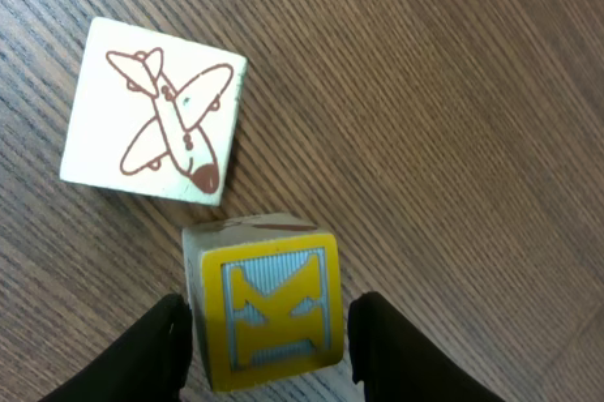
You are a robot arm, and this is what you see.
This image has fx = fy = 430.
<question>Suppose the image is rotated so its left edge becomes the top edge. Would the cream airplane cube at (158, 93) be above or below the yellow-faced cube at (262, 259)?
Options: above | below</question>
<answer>above</answer>
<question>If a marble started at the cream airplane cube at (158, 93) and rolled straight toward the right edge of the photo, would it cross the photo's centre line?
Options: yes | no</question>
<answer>yes</answer>
